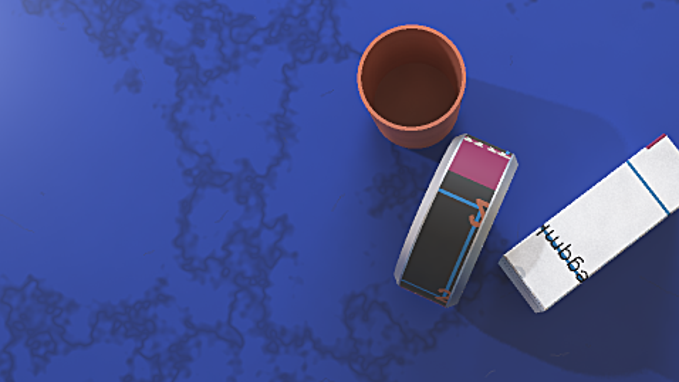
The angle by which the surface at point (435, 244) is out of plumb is 64 deg.
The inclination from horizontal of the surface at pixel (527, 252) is 0 deg.
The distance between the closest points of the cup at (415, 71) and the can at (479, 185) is 0.8 centimetres.
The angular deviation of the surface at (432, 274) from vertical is 42 deg.
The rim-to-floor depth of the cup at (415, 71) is 6.5 centimetres.
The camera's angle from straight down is 9 deg.
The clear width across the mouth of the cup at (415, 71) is 5.0 centimetres.
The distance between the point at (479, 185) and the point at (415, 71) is 10.9 centimetres.
